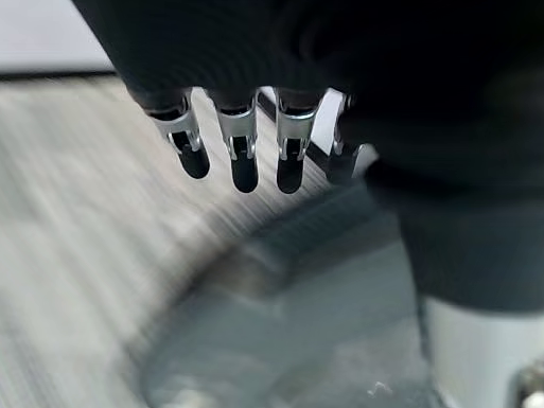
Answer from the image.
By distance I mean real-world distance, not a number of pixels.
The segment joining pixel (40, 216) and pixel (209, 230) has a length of 30.1 cm.
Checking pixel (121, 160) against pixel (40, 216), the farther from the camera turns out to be pixel (121, 160).
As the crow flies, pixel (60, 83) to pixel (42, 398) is 72.0 cm.
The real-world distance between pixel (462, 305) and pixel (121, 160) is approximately 78.0 cm.
